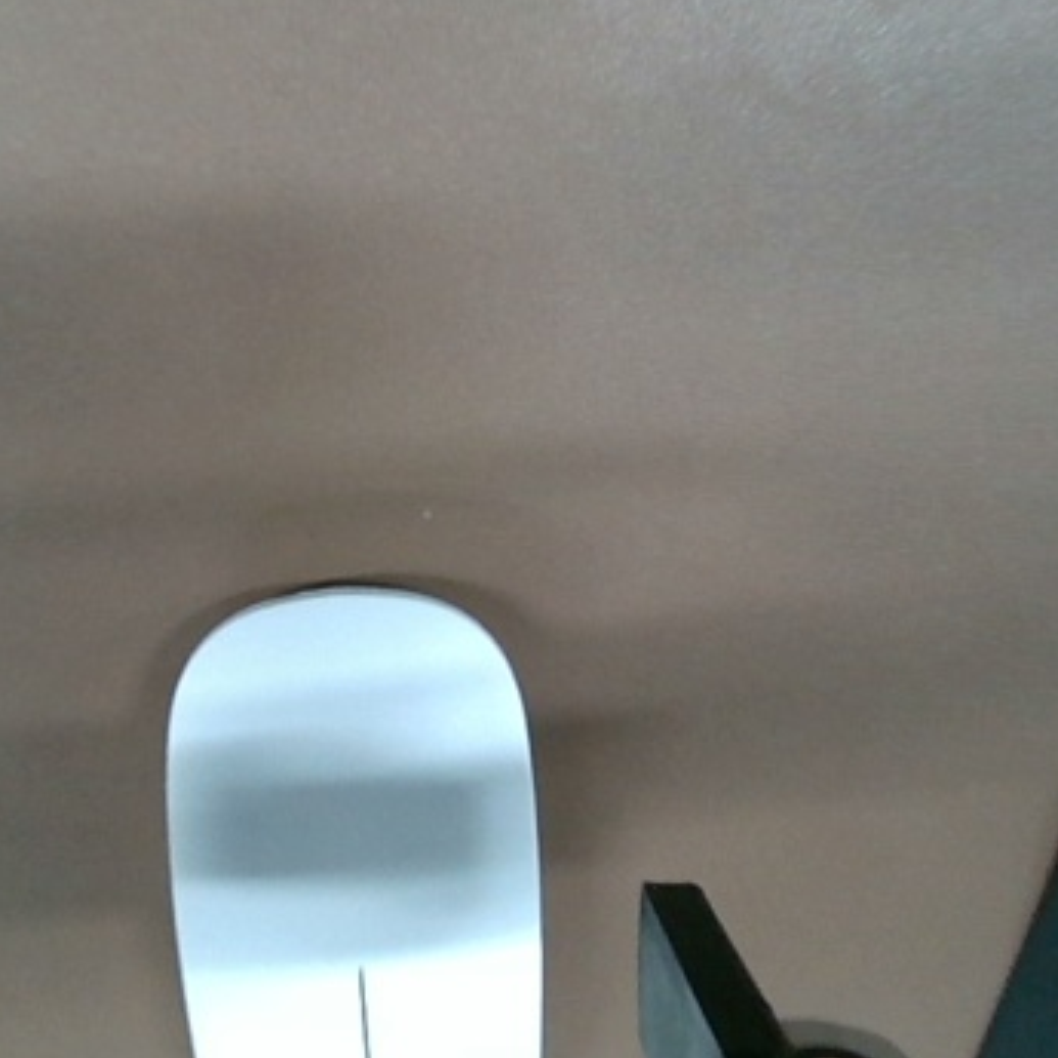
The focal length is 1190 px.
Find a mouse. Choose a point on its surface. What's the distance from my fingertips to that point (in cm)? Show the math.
Where the fingertips would meet: at (293, 910), depth ≈ 16.4 cm
Mouse: at (354, 878), depth ≈ 19.1 cm
Forward = object depth − fingertip depth = 19.1 − 16.4 = 2.7 cm
Right of the fingertips ≈ 0.8 cm
Down from the fingertips ≈ 0.5 cm
Total distance = √(forward² + right² + down²) = √(2.7² + 0.8² + 0.5²) = 2.9 cm
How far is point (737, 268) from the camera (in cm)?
18.1
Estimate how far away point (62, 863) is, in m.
0.21
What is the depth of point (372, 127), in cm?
17.5
